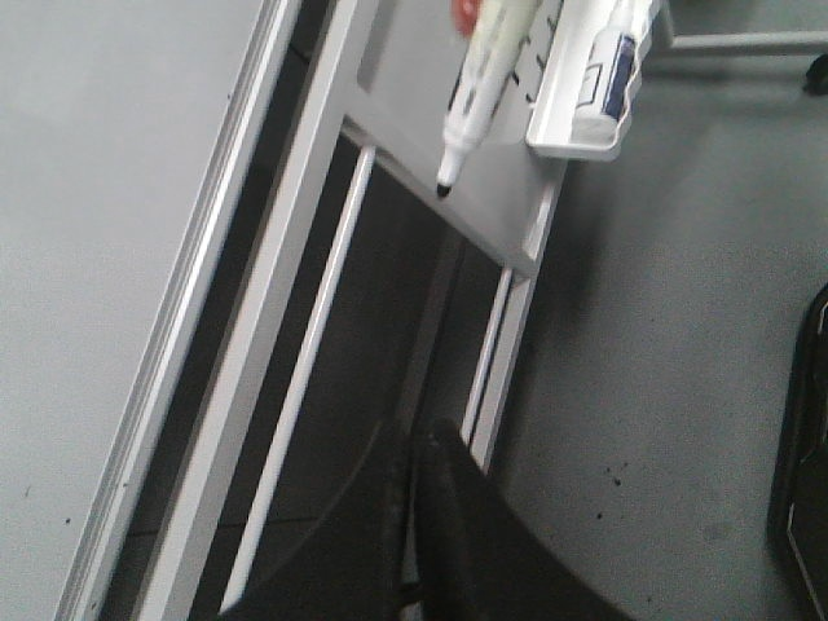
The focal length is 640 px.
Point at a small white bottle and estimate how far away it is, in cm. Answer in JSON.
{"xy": [602, 100], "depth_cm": 56.8}
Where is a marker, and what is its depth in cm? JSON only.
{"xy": [496, 35], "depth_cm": 16.8}
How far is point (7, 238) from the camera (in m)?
0.223
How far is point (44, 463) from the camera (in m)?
0.248
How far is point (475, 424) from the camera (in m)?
0.620
